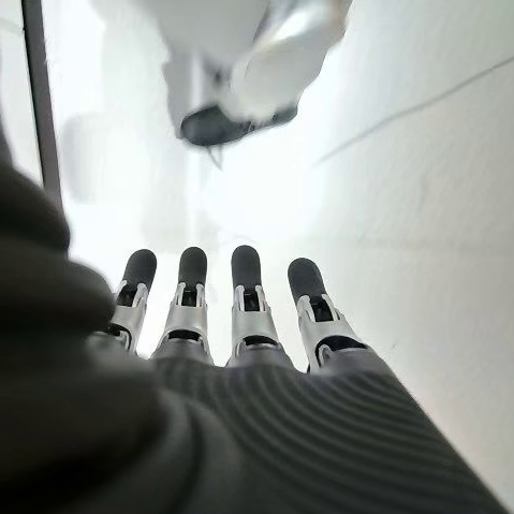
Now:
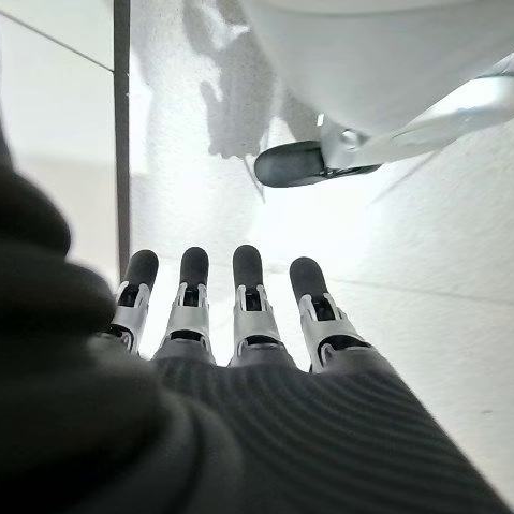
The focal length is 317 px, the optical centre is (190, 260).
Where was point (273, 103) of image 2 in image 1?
[193, 57]
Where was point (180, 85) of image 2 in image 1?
[99, 46]
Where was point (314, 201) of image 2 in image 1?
[242, 157]
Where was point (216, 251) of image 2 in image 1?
[155, 215]
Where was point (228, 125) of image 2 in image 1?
[152, 86]
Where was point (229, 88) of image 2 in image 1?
[148, 48]
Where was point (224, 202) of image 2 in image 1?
[157, 165]
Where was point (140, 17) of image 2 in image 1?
out of view
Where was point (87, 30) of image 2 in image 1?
out of view
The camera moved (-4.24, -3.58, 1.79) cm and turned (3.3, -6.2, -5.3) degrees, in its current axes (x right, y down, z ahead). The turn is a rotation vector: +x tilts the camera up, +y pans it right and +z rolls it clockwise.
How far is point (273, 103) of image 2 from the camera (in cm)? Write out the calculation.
Same point in image 1: (193, 57)
Lens distortion: small
Without the rotation = (193, 57) rotated by (-3.3, 6.2, 5.3) degrees = (244, 83)
Parallax in x = 244 − 273 = -29 px
Pixels from centre = 244 − 190 = 54 px
Depth = (focal length × move right − pixels from centre × move ahead) / parallax = (317 × (-4.24) − 54 × 1.79) / (-29) = (-1344.08 − 96.66) / (-29) = -1440.74 / (-29) = 49.7 cm
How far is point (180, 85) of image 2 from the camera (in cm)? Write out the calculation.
Same point in image 1: (99, 46)
Lens distortion: small
Without the rotation = (99, 46) rotated by (-3.3, 6.2, 5.3) degrees = (156, 70)
Parallax in x = 156 − 180 = -24 px
Pixels from centre = 156 − 190 = -34 px
Depth = (focal length × move right − pixels from centre × move ahead) / parallax = (317 × (-4.24) − (-34) × 1.79) / (-24) = (-1344.08 − (-60.86)) / (-24) = -1283.22 / (-24) = 53.5 cm
